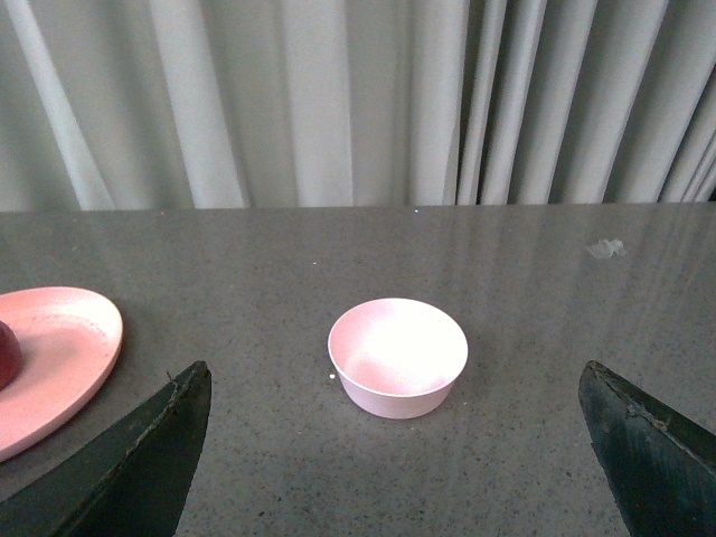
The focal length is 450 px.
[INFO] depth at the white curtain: 647 mm.
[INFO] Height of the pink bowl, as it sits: 42 mm.
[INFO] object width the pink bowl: 117 mm.
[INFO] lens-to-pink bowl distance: 435 mm.
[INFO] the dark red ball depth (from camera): 403 mm.
